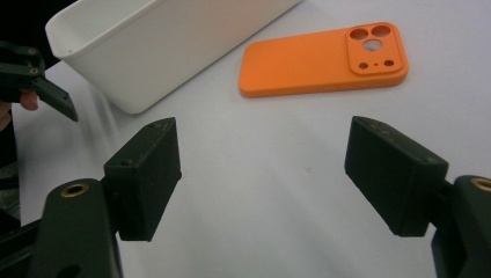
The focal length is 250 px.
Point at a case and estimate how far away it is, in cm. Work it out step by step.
Pixel: (324, 60)
Edges: (241, 72), (405, 52)
Size in the image = sqrt((405 - 241)^2 + (72 - 52)^2) = 165 px
Physical size ≈ 15.0 cm
Distance = focal length * physical size / size in the image = 250 * 15.0 / 165 = 22.7 cm
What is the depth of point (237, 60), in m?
0.293
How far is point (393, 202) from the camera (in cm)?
7.8
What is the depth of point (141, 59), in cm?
24.2
